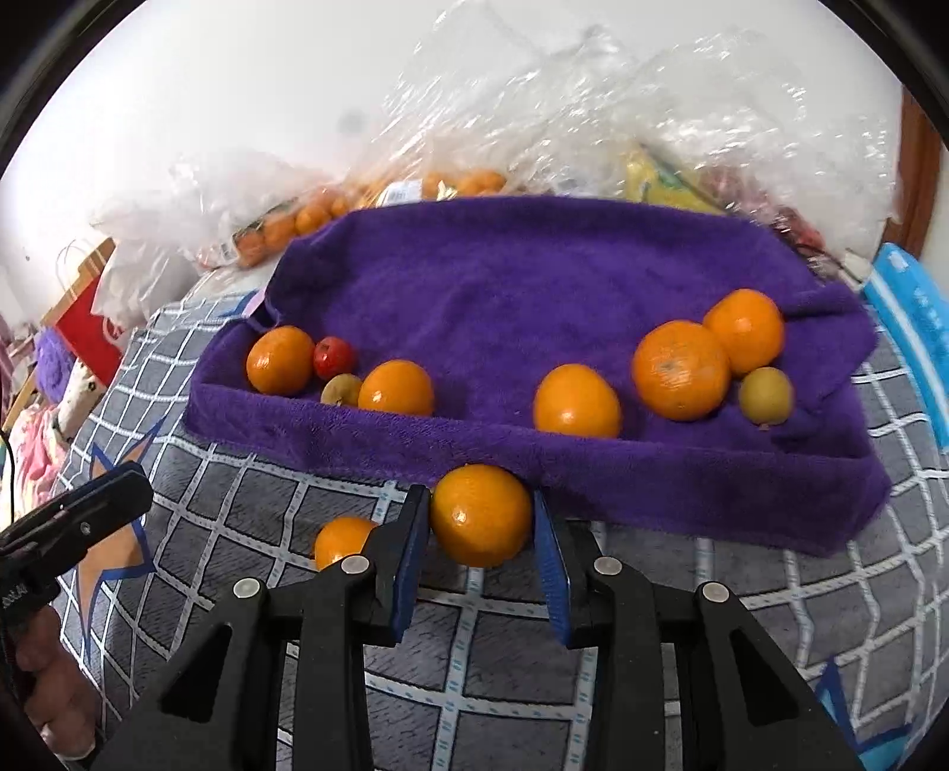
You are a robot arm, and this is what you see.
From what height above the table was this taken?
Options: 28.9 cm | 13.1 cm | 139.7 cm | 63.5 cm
13.1 cm
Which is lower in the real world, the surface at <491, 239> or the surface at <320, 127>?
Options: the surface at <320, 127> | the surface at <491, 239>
the surface at <491, 239>
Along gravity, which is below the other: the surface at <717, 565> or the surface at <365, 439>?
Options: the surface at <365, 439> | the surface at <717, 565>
the surface at <717, 565>
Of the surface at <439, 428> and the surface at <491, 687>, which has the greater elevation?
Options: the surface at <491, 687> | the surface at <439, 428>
the surface at <439, 428>
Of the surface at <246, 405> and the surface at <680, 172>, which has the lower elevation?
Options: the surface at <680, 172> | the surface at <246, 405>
the surface at <246, 405>
